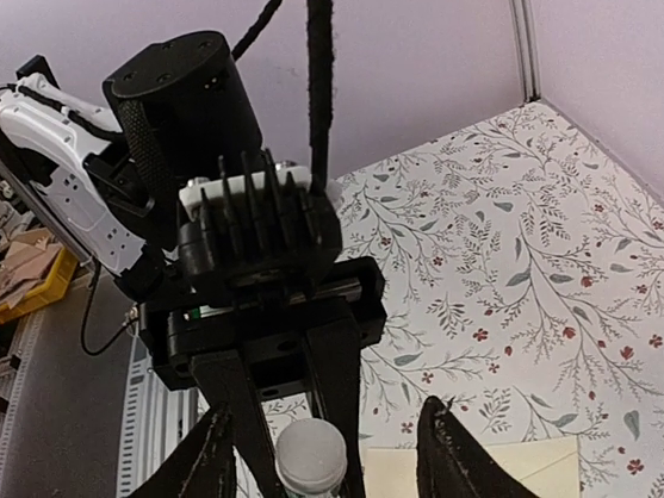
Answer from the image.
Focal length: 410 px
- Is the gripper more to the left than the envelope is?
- Yep.
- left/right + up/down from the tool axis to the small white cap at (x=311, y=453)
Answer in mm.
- About 3 mm left and 10 mm down.
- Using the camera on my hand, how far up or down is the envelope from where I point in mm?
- Around 261 mm down, I think.
